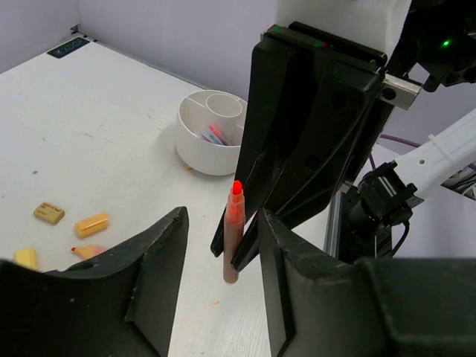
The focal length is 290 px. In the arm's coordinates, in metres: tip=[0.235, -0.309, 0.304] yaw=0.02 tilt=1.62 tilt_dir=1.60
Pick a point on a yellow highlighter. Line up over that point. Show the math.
Yellow highlighter: at (97, 223)
Spot straight below the gripper: (221, 214)
Offset right in the picture ≈ -0.127 m
Offset up in the picture ≈ 0.146 m, after correcting for the viewing angle (in raw pixels, the point is below the landing spot)
Picture right, in the arm's axes = (cos(yaw), sin(yaw)) = (cos(0.02), sin(0.02)) = (1.000, 0.020)
Picture up, in the arm's axes = (-sin(yaw), cos(yaw)) = (-0.020, 1.000)
Move = offset right × picture right + offset up × picture up = -0.127 × (1.000, 0.020) + 0.146 × (-0.020, 1.000) = (-0.130, 0.143) m
Target = tip + move = (0.235, -0.309) + (-0.130, 0.143) = (0.105, -0.166) m
Length of the move = √((-0.130)² + 0.143²) = 0.193 m
Already lined up (within 0.02 m)? 0.193 ≥ 0.02, so no
